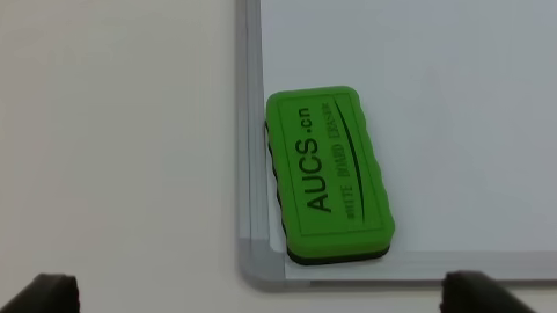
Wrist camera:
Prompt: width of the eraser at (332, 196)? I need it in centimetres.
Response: approx. 5.6 cm

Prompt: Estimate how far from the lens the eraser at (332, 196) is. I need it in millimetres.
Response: approx. 368 mm

